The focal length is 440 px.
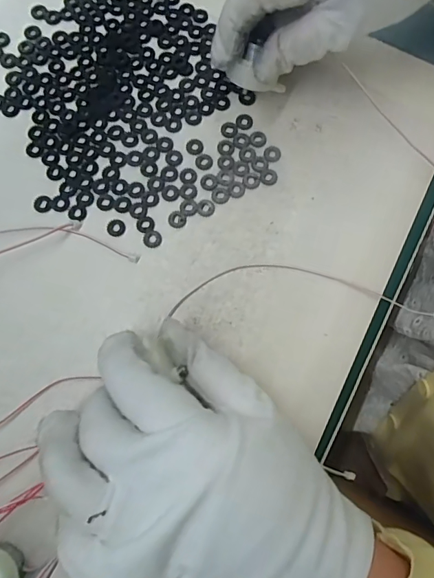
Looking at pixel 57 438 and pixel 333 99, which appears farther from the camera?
pixel 333 99

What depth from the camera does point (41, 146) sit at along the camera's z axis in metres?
0.276

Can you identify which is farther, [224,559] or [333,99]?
[333,99]

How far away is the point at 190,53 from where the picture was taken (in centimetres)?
28.3

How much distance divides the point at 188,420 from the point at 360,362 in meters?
0.107

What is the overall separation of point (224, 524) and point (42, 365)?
0.131 meters

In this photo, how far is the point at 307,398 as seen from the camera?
0.233 m

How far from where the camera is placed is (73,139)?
276 millimetres

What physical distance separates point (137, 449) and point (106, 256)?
0.118m

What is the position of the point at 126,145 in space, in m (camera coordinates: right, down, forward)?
(-0.055, -0.090, 0.274)

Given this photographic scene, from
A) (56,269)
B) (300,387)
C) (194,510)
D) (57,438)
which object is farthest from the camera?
(56,269)

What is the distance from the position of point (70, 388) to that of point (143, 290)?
2.55 inches

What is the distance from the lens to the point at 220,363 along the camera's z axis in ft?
0.733

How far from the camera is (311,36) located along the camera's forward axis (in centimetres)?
23.1

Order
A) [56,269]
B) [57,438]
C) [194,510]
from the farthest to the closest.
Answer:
[56,269] > [57,438] > [194,510]

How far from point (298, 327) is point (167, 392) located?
8.7cm

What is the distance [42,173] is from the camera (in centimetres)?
27.2

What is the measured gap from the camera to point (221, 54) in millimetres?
247

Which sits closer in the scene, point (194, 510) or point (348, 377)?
point (194, 510)

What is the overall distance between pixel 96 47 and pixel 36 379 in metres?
0.212

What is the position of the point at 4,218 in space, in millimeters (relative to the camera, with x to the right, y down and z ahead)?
(-124, -42, 266)

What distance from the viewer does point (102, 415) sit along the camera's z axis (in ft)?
0.664

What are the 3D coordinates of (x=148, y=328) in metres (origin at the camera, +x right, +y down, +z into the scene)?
(-0.037, 0.022, 0.249)
